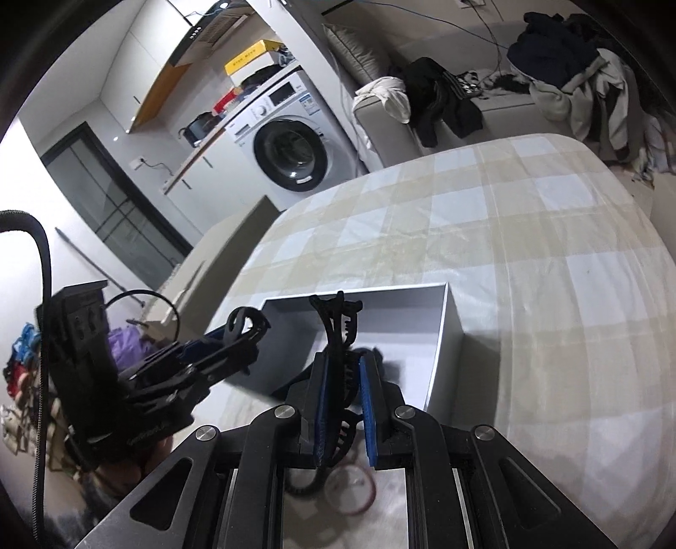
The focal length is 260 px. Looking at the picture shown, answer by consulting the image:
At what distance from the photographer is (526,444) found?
0.382ft

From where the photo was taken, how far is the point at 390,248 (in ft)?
1.028

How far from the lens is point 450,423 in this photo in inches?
6.12

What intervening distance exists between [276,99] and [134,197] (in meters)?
1.620

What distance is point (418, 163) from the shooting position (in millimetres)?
427

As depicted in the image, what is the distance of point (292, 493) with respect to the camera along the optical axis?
16.8 centimetres

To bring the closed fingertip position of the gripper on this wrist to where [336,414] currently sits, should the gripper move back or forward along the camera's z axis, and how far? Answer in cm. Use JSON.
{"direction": "back", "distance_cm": 2.0}

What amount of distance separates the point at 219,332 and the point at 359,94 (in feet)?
3.720

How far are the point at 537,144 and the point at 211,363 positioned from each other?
517mm

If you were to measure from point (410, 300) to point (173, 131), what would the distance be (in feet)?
9.350

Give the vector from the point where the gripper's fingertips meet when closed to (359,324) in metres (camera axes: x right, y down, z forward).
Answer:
(0.012, -0.009, 0.106)

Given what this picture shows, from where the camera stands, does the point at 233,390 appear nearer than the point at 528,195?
No

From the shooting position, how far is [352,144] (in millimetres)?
1218

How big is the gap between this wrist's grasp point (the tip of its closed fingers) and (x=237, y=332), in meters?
0.087

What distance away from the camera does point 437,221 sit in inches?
11.82

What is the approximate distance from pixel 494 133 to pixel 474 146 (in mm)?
600

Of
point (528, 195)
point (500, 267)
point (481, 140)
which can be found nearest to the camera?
point (500, 267)

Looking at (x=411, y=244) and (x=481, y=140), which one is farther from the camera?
(x=481, y=140)

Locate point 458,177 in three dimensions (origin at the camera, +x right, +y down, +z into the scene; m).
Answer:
(0.170, -0.175, 0.337)

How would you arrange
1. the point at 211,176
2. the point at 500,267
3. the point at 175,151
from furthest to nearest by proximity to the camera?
the point at 175,151 > the point at 211,176 > the point at 500,267

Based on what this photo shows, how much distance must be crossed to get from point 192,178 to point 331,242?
6.372 ft

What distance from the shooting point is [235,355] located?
15.8 centimetres

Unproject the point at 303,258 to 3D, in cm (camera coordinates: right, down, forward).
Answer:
(-6.5, -5.5, 40.8)

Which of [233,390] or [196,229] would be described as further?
[196,229]

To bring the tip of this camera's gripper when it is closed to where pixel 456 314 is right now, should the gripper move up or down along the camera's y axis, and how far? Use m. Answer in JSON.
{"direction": "up", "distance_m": 0.022}

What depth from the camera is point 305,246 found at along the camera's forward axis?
0.434 m

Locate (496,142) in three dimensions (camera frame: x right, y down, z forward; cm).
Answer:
(26.8, -26.8, 34.8)
